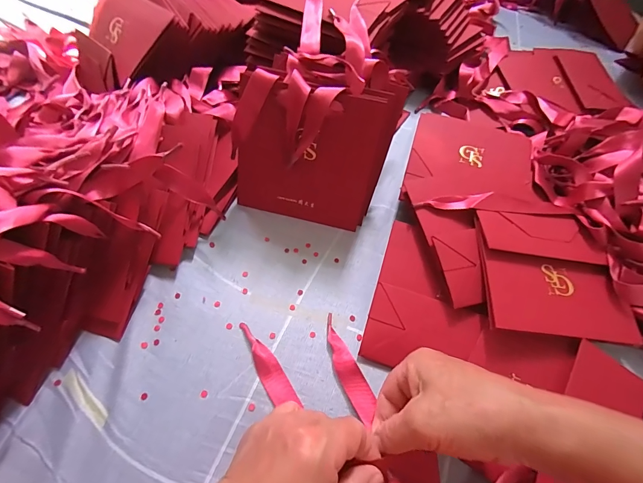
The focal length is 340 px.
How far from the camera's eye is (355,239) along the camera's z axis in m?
0.371

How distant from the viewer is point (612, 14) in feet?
2.389

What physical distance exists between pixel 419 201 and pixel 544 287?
136 millimetres

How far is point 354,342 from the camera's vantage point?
309mm

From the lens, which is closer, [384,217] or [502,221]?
[502,221]

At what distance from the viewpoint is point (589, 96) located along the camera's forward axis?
18.88 inches

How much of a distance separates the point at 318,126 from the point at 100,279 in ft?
0.769

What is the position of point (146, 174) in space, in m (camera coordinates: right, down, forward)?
(-0.152, -0.059, 0.293)

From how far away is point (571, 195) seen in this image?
37.5 centimetres

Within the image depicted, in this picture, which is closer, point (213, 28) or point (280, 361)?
point (280, 361)

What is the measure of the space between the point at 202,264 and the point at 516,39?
2.359 feet

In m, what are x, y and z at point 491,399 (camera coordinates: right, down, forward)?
(0.100, 0.093, 0.197)

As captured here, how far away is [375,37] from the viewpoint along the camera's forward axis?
375mm

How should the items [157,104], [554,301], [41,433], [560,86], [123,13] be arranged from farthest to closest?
[560,86], [123,13], [157,104], [554,301], [41,433]

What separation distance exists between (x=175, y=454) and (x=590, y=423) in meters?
0.274

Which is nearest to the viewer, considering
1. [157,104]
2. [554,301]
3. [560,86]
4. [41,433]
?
[41,433]

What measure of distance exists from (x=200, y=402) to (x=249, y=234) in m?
0.166

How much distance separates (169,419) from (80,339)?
0.110 meters

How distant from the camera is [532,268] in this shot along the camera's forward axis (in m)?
0.314

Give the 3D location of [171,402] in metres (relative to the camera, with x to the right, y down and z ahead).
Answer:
(-0.124, 0.132, 0.276)

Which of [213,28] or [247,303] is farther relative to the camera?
[213,28]

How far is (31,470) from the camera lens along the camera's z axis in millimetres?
243

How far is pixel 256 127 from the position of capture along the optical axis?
0.326 m
